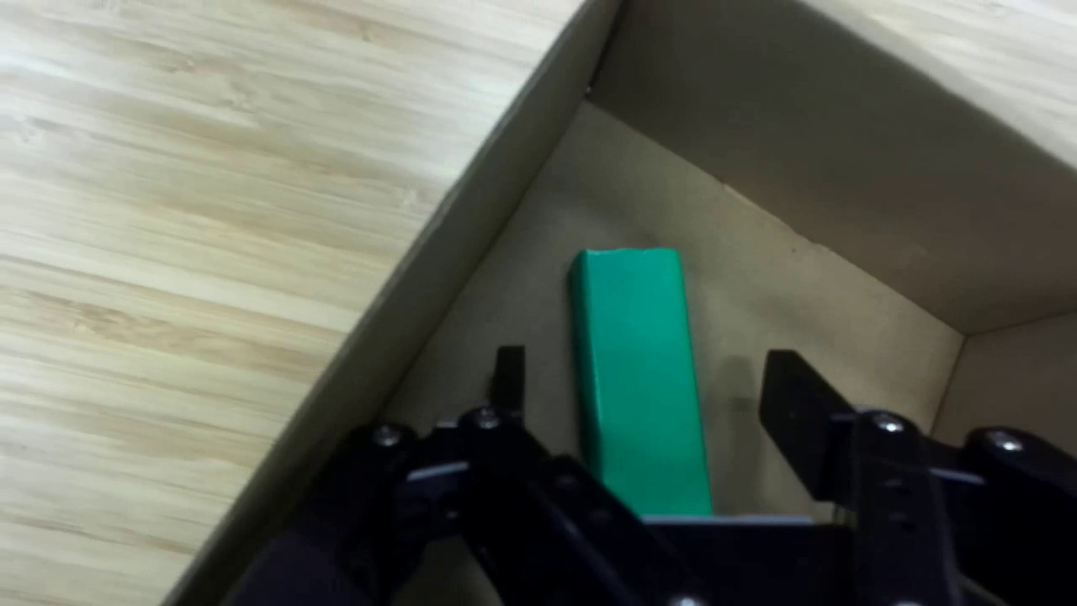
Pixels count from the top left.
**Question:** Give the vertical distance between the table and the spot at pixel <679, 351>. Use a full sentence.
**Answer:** Relative to the table, the height of the spot at pixel <679, 351> is 1.9 centimeters.

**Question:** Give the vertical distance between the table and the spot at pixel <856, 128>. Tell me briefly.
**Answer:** The spot at pixel <856, 128> is 4.1 centimeters above the table.

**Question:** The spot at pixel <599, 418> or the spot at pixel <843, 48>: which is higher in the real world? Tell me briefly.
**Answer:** The one that's higher is the spot at pixel <843, 48>.

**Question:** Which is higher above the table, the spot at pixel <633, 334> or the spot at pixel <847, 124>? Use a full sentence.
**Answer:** Of the spot at pixel <633, 334> and the spot at pixel <847, 124>, the spot at pixel <847, 124> is higher.

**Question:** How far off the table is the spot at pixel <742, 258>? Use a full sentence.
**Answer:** Measured up from the table, the spot at pixel <742, 258> is at 0.0 centimeters.

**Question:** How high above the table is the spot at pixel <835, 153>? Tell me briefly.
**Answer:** The spot at pixel <835, 153> is 3.1 centimeters above the table.

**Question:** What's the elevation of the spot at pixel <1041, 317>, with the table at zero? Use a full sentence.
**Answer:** Relative to the table, the height of the spot at pixel <1041, 317> is 2.6 centimeters.

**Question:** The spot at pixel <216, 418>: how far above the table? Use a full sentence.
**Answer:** Relative to the table, the height of the spot at pixel <216, 418> is 0.0 centimeters.

